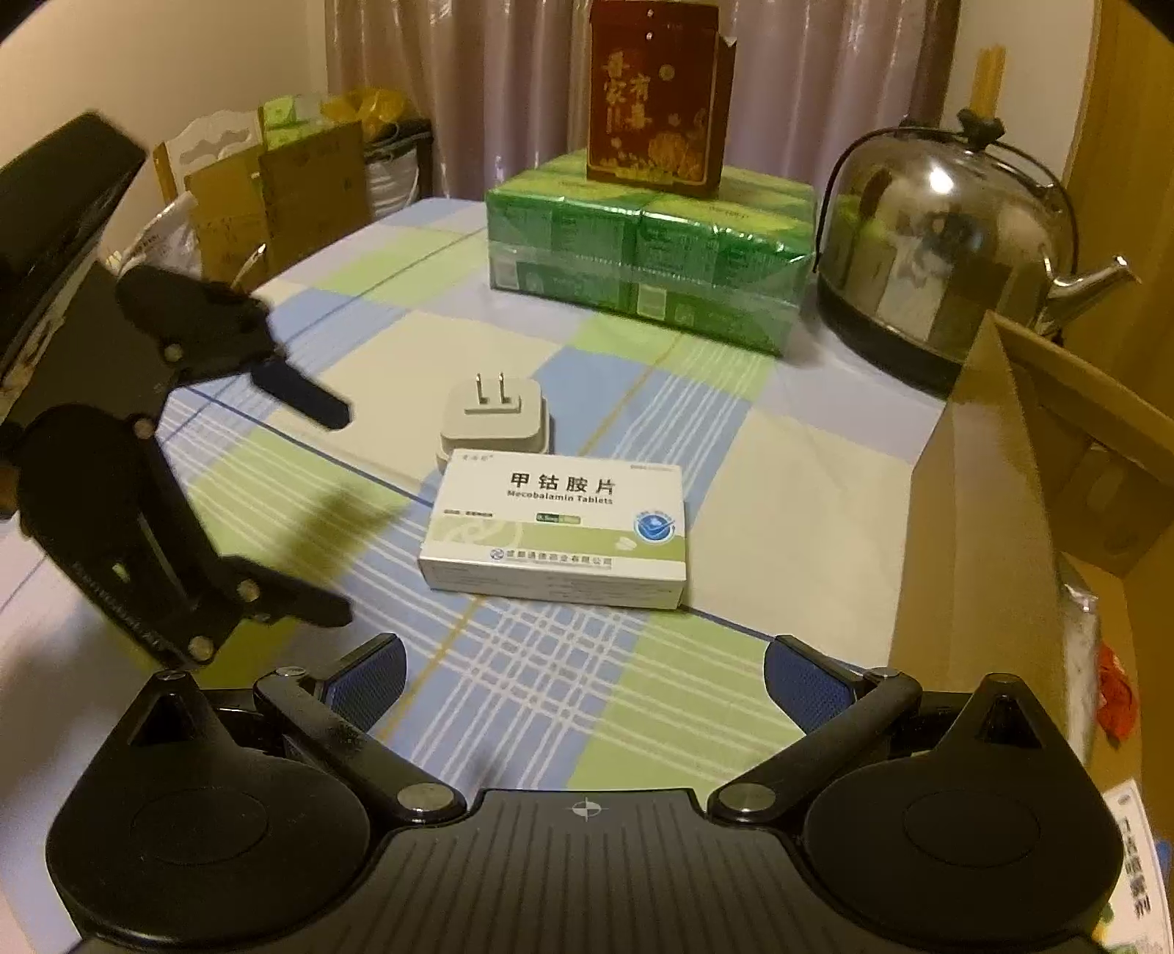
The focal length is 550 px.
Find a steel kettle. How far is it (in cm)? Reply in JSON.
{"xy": [945, 249], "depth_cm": 33.2}
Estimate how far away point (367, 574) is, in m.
0.257
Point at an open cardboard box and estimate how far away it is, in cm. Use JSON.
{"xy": [977, 528], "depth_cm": 17.0}
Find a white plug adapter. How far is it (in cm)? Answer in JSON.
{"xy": [491, 419], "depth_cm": 29.7}
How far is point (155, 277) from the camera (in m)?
0.152
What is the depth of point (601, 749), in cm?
20.2
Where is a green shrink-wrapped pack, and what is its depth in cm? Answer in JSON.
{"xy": [652, 249], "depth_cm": 37.9}
